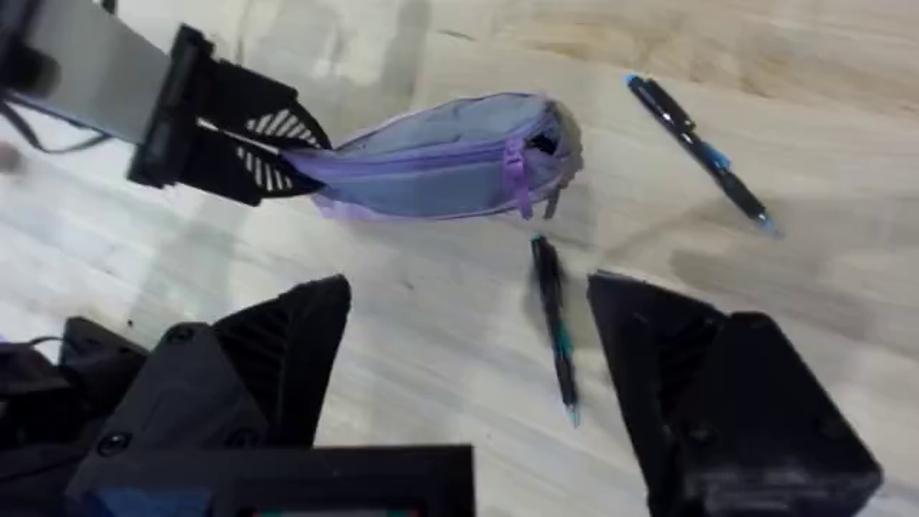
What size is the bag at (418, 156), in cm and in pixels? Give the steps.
Real span ~ 21.2 cm
Opposite edges: (289, 159), (579, 154)
Span in the image = sqrt((579 - 289)**2 + (159 - 154)**2) = 290 px
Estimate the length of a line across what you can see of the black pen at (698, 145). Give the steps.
Real span ~ 14.2 cm
Opposite edges: (634, 76), (776, 229)
Span in the image = sqrt((776 - 634)**2 + (229 - 76)**2) = 209 px
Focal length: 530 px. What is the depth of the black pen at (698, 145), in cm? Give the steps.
Distance from the camera = focal length * real span / span in the image = 530 * 14.2 / 209 = 36.0 cm
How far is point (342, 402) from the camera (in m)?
0.475
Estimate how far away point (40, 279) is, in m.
0.606
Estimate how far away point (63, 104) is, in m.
0.244
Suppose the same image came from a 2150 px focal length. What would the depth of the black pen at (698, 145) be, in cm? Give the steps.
Distance from the camera = focal length * real span / span in the image = 2150 * 14.2 / 209 = 146.1 cm
